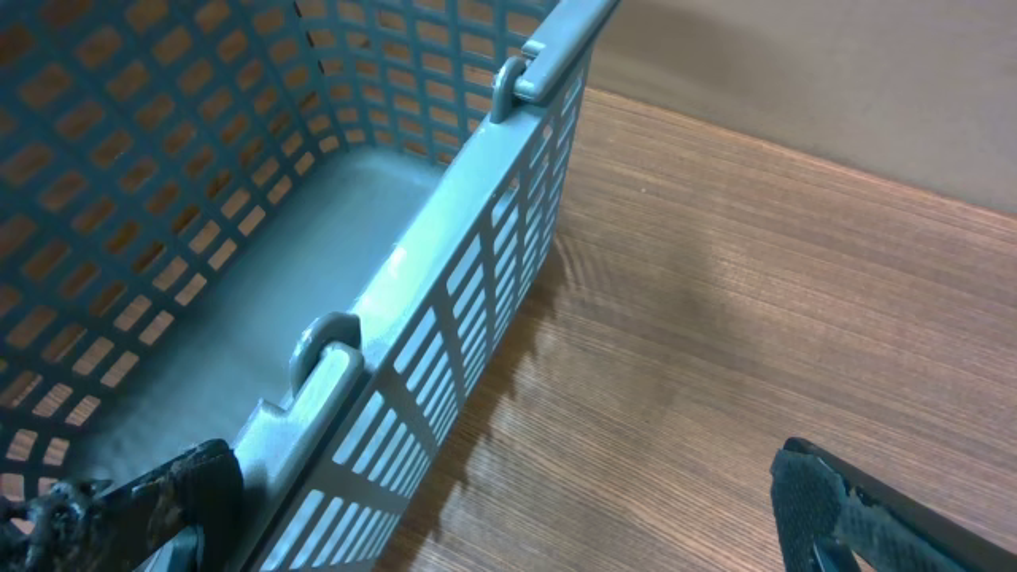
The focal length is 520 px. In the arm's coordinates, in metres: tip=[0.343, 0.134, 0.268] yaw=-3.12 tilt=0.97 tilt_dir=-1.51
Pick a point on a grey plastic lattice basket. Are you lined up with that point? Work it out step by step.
Grey plastic lattice basket: pixel (199, 112)
Where the gripper would land if it went straight down: (534, 545)
Error right in the image ~ -0.221 m
Error up in the image ~ 0.258 m
Image right, in the arm's axes = (cos(yaw), sin(yaw)) = (cos(-3.12), sin(-3.12)) = (-1.000, -0.022)
Image up, in the arm's axes = (-sin(yaw), cos(yaw)) = (0.022, -1.000)
Move = error right * image right + error up * image up = -0.221 * (-1.000, -0.022) + 0.258 * (0.022, -1.000) = (0.227, -0.253) m
Goal = tip + move = (0.343, 0.134) + (0.227, -0.253) = (0.570, -0.119) m
Distance to move = sqrt(0.227**2 + (-0.253)**2) = 0.340 m
Lined up (within 0.02 m)? 0.340 >= 0.02, so no
